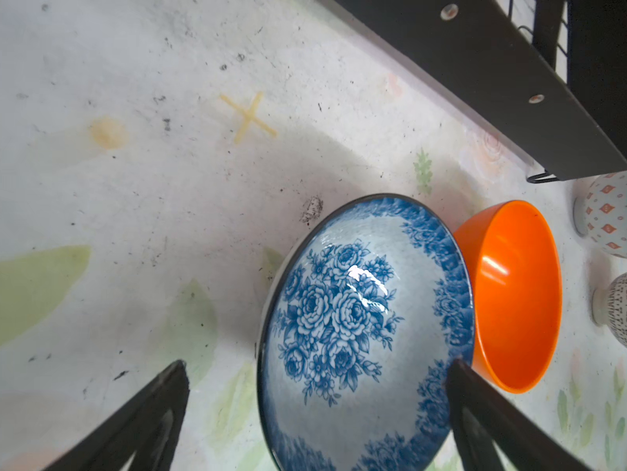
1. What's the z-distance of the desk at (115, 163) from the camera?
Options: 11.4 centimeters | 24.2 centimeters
11.4 centimeters
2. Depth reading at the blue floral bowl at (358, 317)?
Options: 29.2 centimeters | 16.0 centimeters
16.0 centimeters
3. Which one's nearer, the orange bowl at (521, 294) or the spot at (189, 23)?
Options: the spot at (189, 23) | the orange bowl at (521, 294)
the spot at (189, 23)
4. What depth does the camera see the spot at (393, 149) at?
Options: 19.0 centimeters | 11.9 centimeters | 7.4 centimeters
19.0 centimeters
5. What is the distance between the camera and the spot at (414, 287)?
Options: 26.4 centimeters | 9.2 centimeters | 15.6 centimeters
15.6 centimeters
